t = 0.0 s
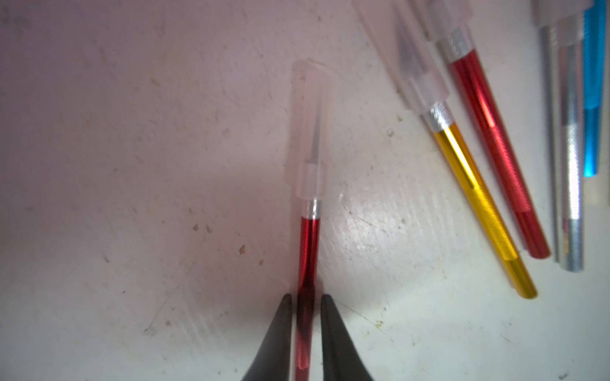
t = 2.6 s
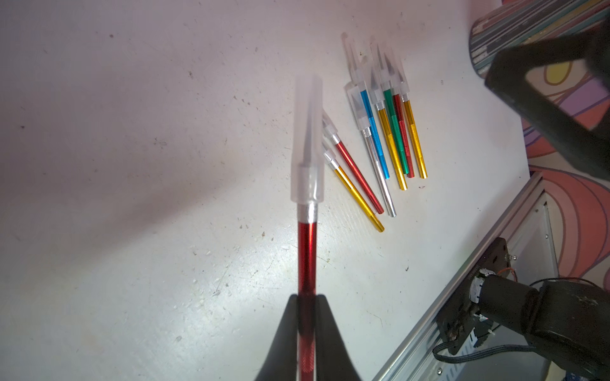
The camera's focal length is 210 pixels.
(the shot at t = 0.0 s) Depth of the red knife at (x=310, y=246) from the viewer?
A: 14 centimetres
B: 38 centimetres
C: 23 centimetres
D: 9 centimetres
D
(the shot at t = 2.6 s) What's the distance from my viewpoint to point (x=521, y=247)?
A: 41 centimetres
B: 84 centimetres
A
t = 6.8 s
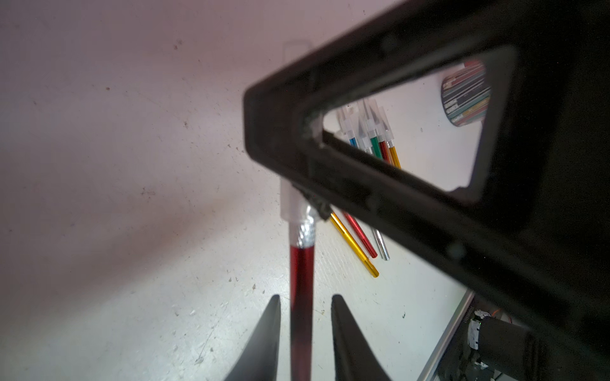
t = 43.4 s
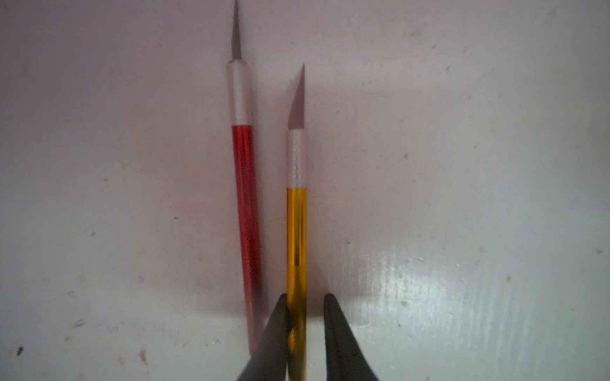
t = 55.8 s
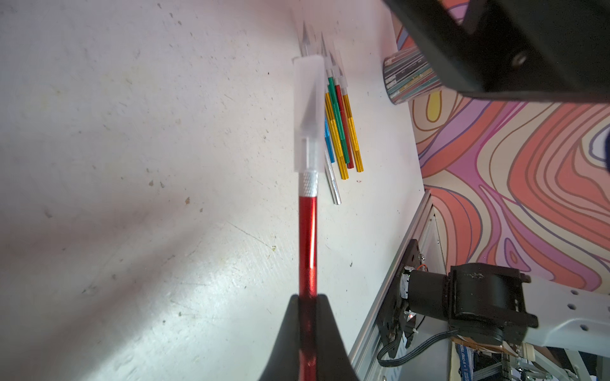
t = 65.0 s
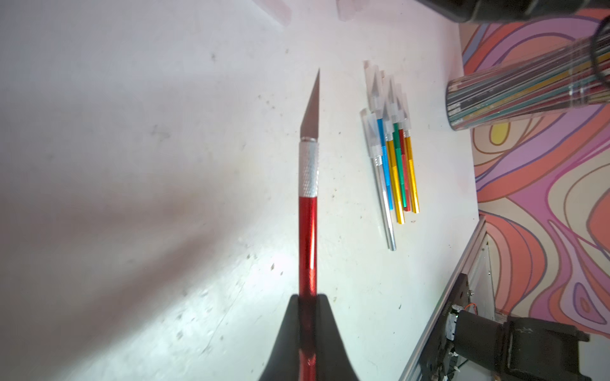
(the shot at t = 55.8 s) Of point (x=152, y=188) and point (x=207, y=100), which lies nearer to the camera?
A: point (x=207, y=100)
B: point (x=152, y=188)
B
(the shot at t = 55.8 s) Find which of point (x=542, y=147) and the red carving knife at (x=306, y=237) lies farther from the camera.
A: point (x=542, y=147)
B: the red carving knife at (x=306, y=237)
A
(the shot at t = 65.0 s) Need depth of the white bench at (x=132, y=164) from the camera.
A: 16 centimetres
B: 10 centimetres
B
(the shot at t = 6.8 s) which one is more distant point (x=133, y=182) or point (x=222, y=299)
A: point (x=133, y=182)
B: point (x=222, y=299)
B
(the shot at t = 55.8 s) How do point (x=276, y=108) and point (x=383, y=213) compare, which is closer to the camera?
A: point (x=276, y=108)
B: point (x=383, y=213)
A
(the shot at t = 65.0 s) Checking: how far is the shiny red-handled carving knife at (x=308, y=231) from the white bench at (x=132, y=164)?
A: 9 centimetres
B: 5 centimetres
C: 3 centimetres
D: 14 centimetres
A
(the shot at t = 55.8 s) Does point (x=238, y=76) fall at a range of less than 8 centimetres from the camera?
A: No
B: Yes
A
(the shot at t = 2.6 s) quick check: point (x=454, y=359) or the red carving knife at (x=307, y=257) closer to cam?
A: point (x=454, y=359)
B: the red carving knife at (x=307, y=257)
B
